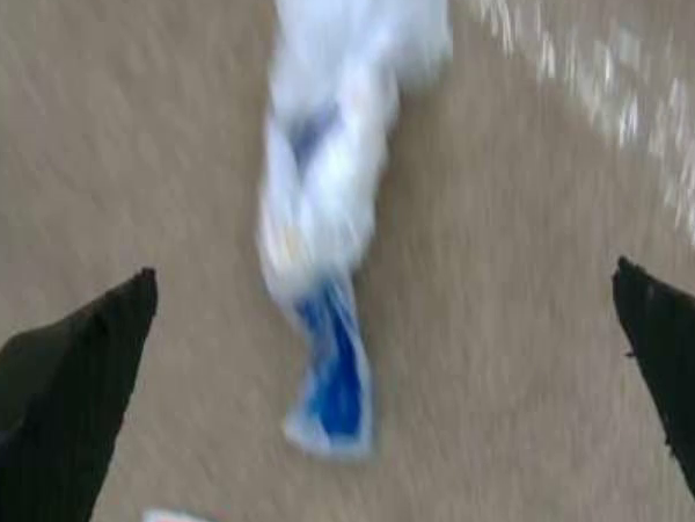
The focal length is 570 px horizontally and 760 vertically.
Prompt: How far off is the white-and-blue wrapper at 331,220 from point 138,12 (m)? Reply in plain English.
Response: Best guess: 0.138 m.

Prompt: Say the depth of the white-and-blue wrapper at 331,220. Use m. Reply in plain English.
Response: Approximately 0.234 m.

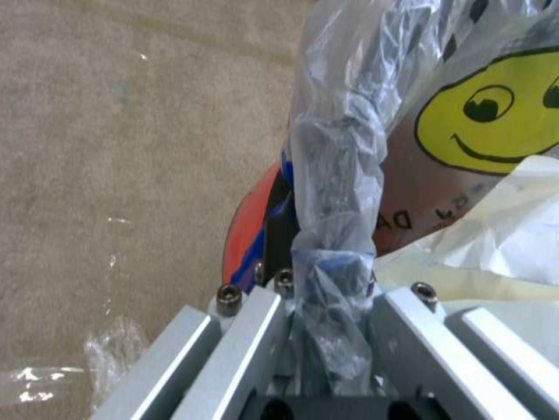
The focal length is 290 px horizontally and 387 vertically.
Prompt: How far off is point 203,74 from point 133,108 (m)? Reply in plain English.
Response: Best guess: 0.177 m.

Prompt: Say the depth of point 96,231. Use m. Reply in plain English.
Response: Approximately 0.447 m.

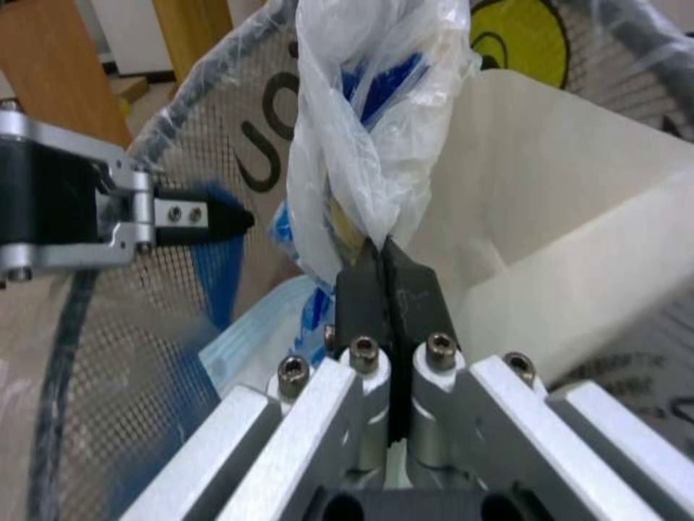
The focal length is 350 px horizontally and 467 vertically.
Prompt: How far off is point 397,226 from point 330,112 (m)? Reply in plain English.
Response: Best guess: 0.040 m.

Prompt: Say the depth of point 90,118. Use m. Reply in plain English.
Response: Approximately 1.210 m.

